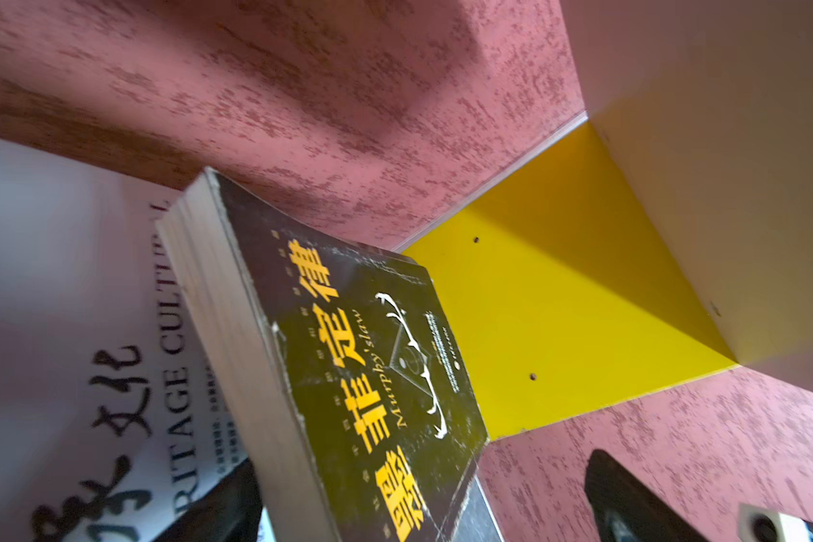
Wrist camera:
The black book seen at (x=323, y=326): does the gripper go up or down in its camera picture to point straight at it?
[A] up [B] down
[A]
the depth at the black book?
[A] 11 cm [B] 7 cm
[A]
Is the black book sitting left or right of the fingertips?
[A] left [B] right
[A]
